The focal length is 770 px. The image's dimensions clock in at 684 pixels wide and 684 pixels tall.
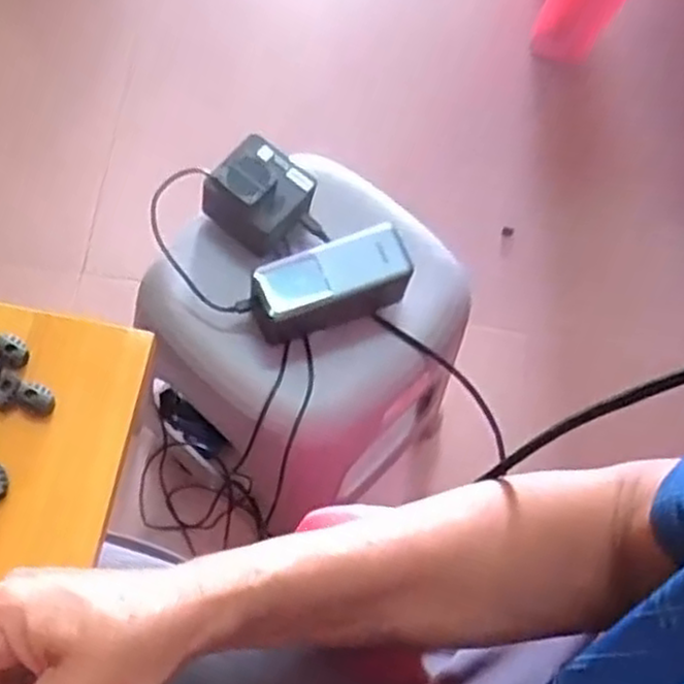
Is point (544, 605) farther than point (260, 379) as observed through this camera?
No

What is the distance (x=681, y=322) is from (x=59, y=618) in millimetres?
1320

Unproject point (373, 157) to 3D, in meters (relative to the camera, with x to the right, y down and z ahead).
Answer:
(0.052, -0.381, 1.791)

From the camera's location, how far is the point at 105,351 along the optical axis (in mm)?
445

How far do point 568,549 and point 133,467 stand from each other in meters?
0.594

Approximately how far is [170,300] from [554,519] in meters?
0.423

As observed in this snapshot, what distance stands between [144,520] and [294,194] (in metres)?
0.412

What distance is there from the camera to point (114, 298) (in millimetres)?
1032

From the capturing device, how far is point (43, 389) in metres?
0.425

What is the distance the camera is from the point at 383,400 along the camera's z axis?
70.2cm

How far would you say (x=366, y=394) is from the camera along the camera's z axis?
2.287 feet

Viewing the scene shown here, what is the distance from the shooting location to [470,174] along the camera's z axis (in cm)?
180.8

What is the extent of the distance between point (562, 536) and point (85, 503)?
0.248 m

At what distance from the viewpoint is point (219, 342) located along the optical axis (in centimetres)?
69.2

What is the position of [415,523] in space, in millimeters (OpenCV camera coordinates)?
(35, 90, 379)

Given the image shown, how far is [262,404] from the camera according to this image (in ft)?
2.203

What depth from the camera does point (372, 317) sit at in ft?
2.328

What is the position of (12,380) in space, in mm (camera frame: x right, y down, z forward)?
(-191, 21, 423)
